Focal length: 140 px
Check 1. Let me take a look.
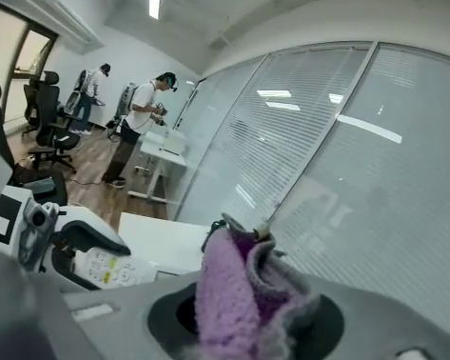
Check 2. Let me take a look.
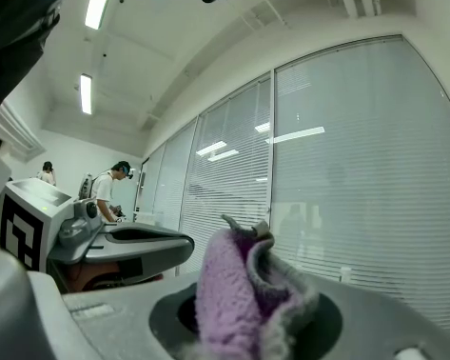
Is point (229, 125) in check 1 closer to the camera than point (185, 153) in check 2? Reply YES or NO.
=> YES
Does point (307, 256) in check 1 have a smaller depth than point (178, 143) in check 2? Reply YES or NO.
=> YES
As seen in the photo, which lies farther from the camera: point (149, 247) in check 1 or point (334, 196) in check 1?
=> point (149, 247) in check 1
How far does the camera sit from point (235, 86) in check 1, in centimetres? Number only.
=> 163.1
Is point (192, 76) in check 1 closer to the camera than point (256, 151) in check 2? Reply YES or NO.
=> NO
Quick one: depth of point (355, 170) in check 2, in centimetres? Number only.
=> 50.4
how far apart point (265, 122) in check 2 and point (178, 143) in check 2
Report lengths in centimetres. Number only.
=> 157.0
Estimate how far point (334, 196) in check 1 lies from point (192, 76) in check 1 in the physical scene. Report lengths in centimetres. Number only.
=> 444.4
